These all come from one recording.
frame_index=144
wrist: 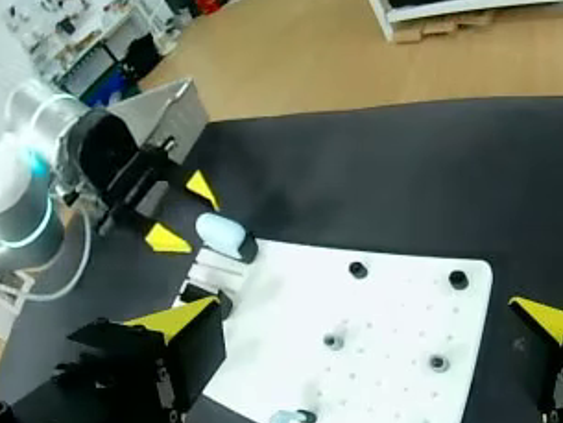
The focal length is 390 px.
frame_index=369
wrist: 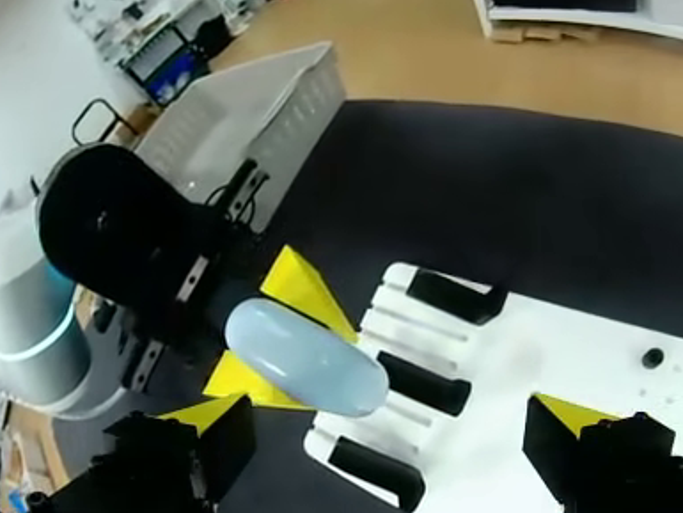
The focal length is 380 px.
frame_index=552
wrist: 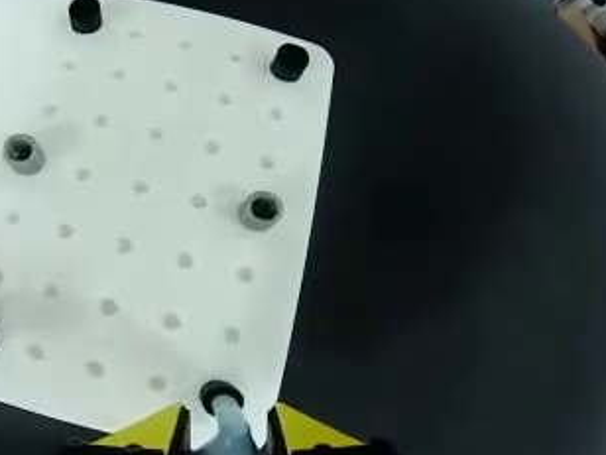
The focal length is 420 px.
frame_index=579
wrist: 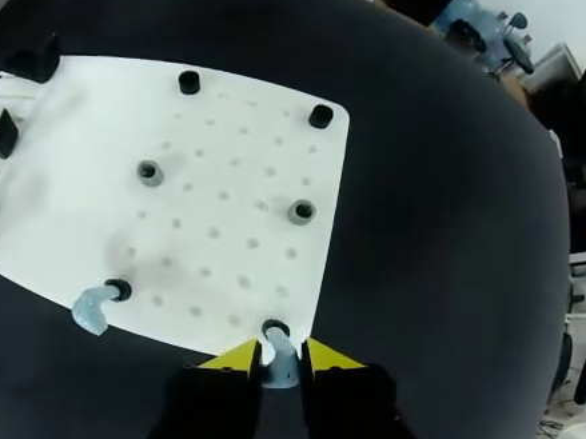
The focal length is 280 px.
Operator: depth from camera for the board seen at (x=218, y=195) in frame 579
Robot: About 5.7 inches.
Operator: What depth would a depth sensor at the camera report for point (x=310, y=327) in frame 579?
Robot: 5.6 inches, roughly.
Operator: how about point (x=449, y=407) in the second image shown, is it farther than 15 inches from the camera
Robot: No
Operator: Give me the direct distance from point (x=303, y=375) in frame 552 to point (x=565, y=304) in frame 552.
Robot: I'd say 6.4 inches.
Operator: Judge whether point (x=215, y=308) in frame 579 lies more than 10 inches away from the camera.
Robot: No
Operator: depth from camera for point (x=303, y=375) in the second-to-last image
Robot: I'd say 5.5 inches.
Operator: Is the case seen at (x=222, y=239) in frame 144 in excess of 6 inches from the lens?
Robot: Yes
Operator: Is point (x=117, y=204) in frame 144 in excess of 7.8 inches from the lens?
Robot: Yes
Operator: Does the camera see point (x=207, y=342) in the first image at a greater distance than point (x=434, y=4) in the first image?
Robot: No
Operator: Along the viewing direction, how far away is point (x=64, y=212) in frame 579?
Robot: Approximately 4.7 inches.
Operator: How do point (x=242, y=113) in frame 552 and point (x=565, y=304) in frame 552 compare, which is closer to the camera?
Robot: Should be point (x=242, y=113) in frame 552.
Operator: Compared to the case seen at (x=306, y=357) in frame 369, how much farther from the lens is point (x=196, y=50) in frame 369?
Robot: Around 121.3 inches deeper.
